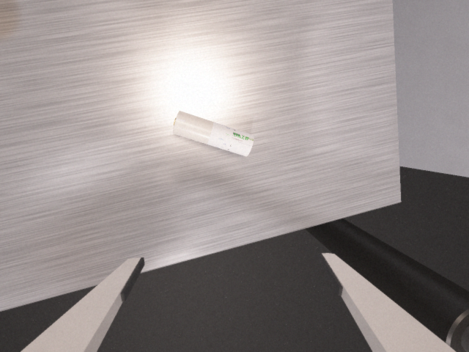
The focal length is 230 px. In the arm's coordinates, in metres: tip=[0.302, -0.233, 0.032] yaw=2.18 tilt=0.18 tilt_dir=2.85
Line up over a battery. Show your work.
Battery: pixel (212, 133)
Where the gripper would land: (215, 201)
Error right in the picture ~ -0.002 m
Error up in the picture ~ 0.067 m
Picture right, in the arm's axes = (cos(yaw), sin(yaw)) = (cos(2.18), sin(2.18)) = (-0.572, 0.820)
Picture up, in the arm's axes = (-sin(yaw), cos(yaw)) = (-0.820, -0.572)
Move = error right * picture right + error up * picture up = -0.002 * (-0.572, 0.820) + 0.067 * (-0.820, -0.572) = (-0.054, -0.040) m
Goal = tip + move = (0.302, -0.233) + (-0.054, -0.040) = (0.248, -0.273) m
Length of the move = sqrt((-0.054)**2 + (-0.040)**2) = 0.067 m
Lined up before the move (within 0.02 m)? 0.067 >= 0.02, so no
